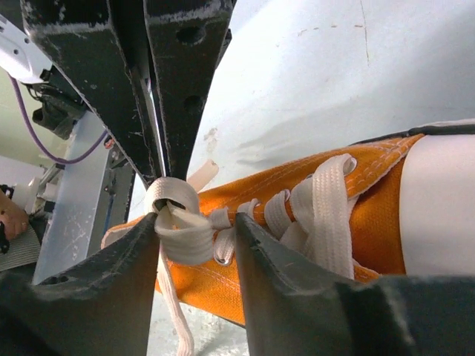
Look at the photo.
Robot, how far are your fingertips from the shoe located at (387, 205) (centimetres)?
7.9 centimeters
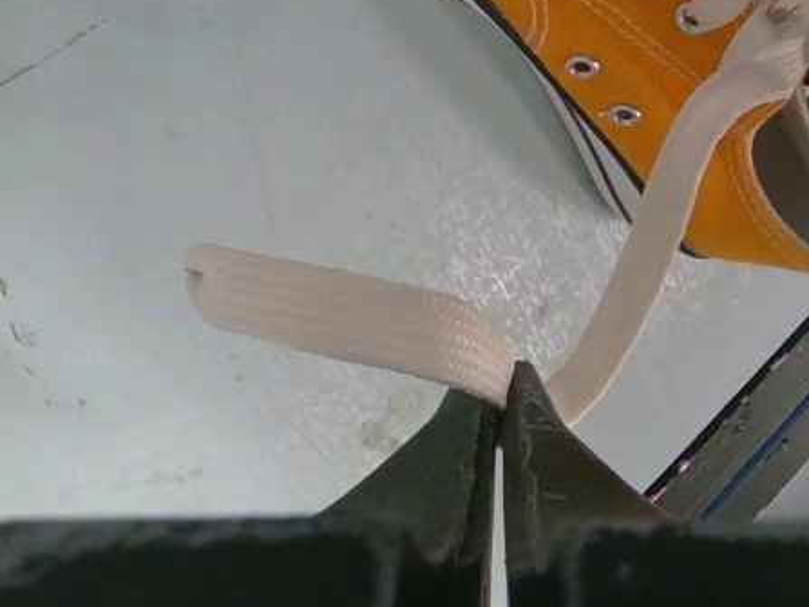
Robot, how far are your fingertips from the shoe located at (668, 15) (centimetres)?
9.0 centimeters
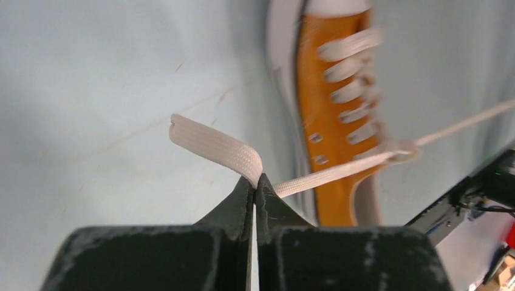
Robot, how far are your fingertips from the shoe located at (322, 37) (centimetres)?
9.9 centimeters
